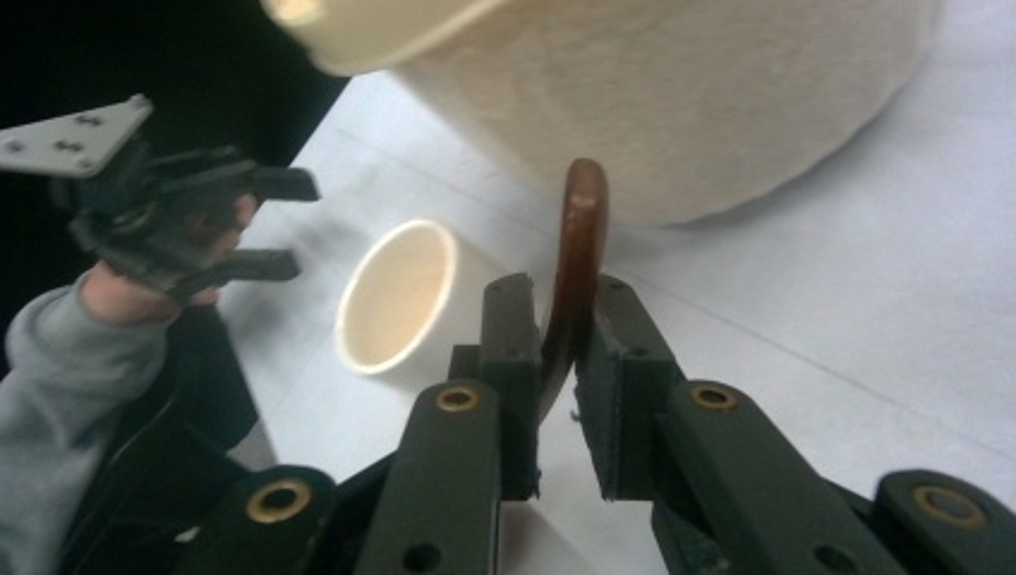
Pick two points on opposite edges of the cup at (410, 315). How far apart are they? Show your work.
True size ≈ 5.5 cm
Edge pixels: (380, 376), (452, 233)
Apparent size = √((452 - 380)² + (376 - 233)²) = 160 px
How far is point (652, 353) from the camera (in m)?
0.077
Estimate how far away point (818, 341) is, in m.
0.159
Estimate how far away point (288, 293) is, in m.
0.402
